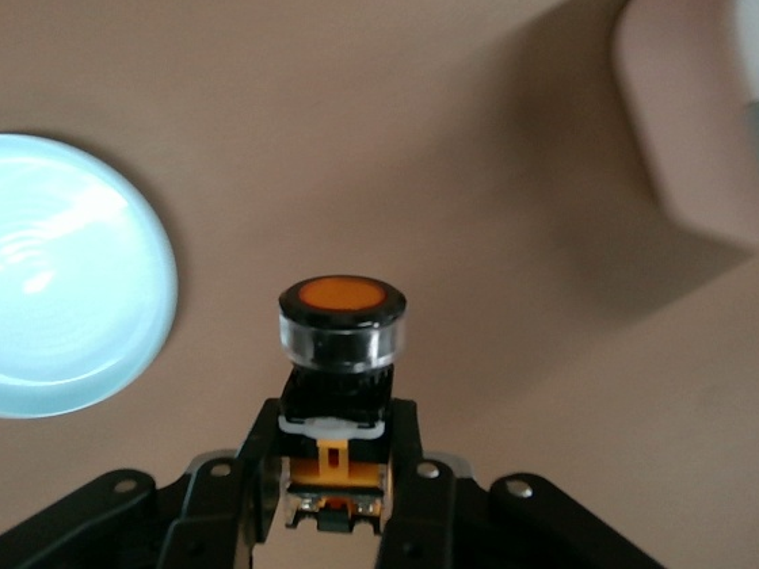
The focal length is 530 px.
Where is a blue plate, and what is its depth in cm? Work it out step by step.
Position in the image: (54, 267)
Edge pixels: (54, 141), (54, 413)
Apparent size = 413 − 141 = 272 px
Physical size ≈ 18.0 cm
Distance = focal length × physical size ÷ apparent size = 530 × 18.0 ÷ 272 = 35.1 cm
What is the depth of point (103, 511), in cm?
10.1
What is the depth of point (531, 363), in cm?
42.4
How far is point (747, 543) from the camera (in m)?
0.507
